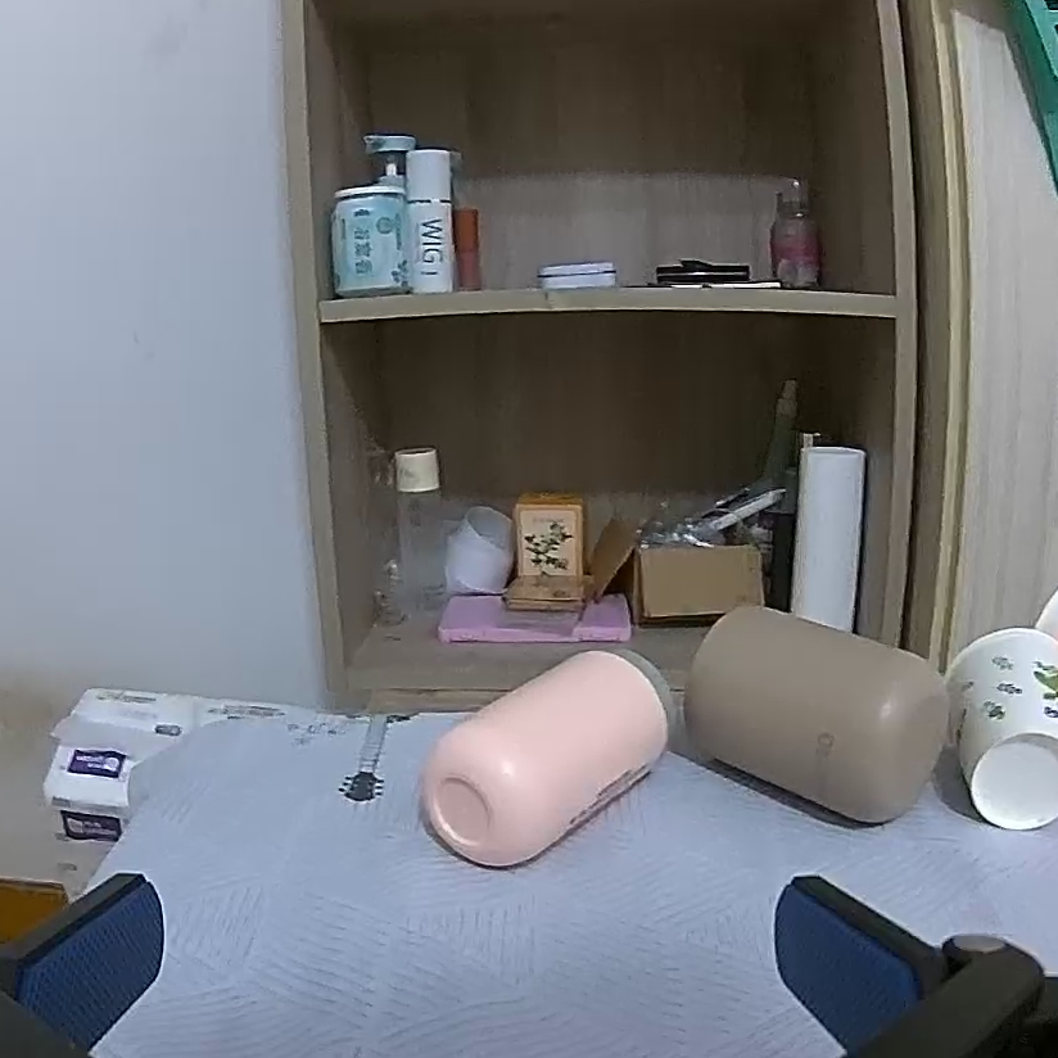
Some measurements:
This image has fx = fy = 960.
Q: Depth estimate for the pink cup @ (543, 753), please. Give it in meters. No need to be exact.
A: 0.36
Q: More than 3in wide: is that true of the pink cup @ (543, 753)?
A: No.
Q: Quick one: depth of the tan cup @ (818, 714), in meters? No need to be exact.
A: 0.38
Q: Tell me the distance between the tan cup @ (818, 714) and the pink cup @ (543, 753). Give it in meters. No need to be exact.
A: 0.12
